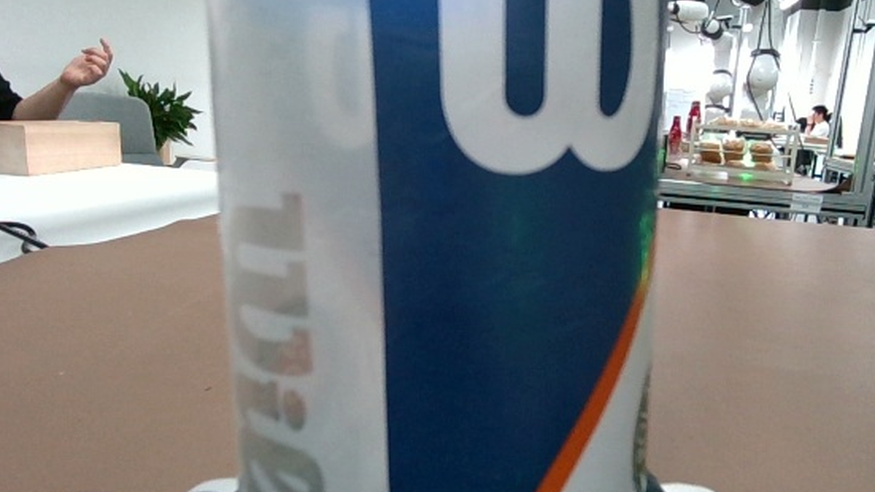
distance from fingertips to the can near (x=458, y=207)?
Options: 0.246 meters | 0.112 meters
0.112 meters
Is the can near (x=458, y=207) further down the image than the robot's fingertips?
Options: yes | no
no
